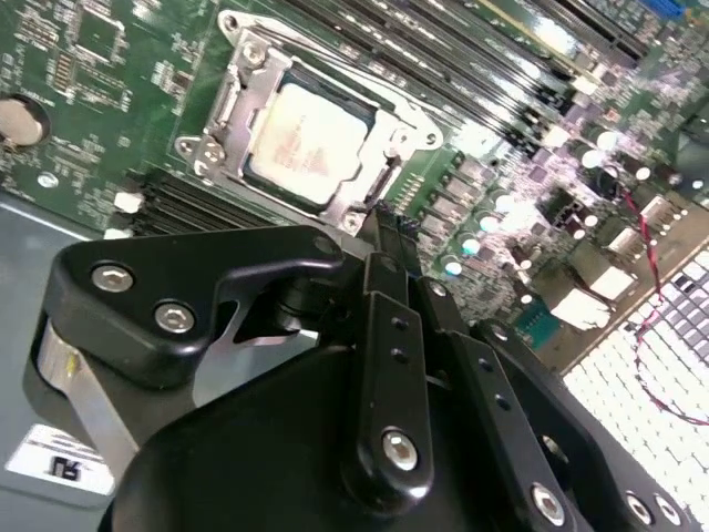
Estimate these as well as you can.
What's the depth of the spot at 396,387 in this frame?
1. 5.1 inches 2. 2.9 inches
2. 2.9 inches
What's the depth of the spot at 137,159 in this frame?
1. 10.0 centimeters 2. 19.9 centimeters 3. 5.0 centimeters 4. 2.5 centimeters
2. 19.9 centimeters
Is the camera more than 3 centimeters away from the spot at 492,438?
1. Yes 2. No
1. Yes
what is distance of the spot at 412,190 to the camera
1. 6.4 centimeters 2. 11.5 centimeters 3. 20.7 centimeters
3. 20.7 centimeters
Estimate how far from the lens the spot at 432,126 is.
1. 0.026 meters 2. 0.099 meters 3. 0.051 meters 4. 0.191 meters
4. 0.191 meters
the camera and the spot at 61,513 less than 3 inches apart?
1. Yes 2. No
2. No
